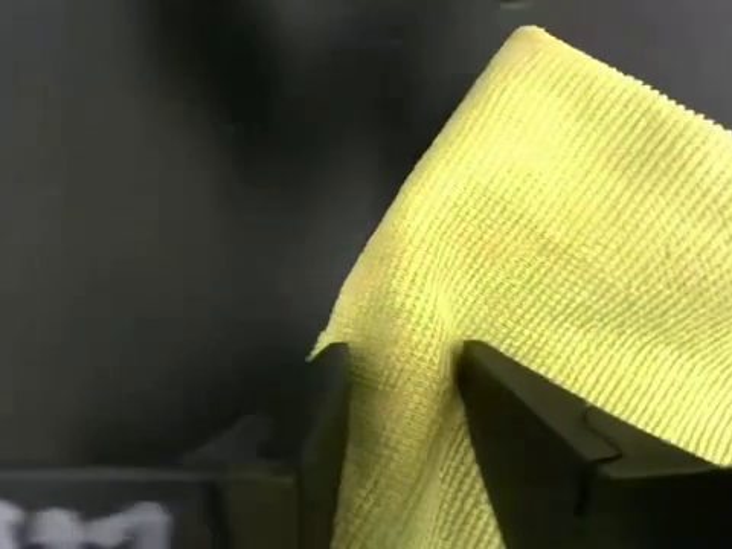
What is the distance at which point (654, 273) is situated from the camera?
0.116m

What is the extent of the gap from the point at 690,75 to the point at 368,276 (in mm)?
116

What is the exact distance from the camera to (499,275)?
0.378ft

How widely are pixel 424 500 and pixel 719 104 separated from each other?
13.9 centimetres

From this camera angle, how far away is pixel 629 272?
0.382 feet

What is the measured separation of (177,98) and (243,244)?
0.043 m

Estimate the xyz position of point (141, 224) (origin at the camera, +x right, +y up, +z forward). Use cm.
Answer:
(-5.5, 1.2, 11.9)

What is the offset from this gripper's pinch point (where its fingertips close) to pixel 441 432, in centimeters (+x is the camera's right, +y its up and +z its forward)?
(0.9, -1.6, -0.1)

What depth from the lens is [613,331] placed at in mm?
116

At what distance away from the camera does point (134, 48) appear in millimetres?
128

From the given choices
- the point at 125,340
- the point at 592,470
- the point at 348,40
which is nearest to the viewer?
the point at 592,470

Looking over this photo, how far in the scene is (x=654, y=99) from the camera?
0.381 feet

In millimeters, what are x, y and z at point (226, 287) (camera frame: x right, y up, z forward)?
(-34, -3, 117)

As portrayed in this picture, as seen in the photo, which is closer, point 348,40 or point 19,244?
point 19,244

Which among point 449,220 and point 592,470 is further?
point 449,220

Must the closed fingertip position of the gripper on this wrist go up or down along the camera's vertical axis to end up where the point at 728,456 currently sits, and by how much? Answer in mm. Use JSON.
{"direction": "down", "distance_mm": 22}

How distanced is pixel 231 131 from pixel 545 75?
0.263 feet

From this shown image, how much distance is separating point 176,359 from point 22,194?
5.6 centimetres

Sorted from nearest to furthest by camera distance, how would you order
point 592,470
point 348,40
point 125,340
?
point 592,470
point 125,340
point 348,40

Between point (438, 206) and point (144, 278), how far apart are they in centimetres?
7.2

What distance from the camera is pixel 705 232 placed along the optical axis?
0.115m

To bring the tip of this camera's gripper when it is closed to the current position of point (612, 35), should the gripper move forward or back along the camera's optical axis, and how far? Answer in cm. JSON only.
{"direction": "forward", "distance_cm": 3.6}

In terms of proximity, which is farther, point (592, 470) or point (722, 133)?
point (722, 133)

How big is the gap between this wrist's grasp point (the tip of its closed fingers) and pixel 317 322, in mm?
23

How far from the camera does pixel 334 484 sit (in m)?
0.081

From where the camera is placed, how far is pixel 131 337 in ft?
0.370

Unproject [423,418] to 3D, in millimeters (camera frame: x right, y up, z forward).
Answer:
(12, -30, 104)
